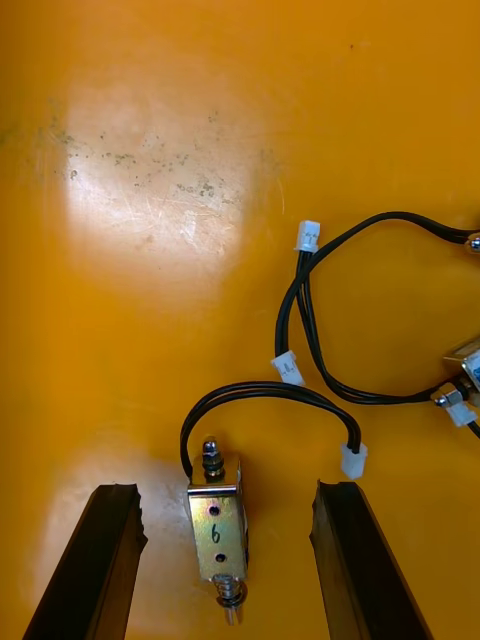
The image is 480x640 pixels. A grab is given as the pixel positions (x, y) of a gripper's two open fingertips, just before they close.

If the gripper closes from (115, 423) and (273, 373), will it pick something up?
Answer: No

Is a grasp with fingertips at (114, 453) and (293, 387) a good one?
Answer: No

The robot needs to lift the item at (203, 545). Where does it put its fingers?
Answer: [[166, 539], [290, 519]]

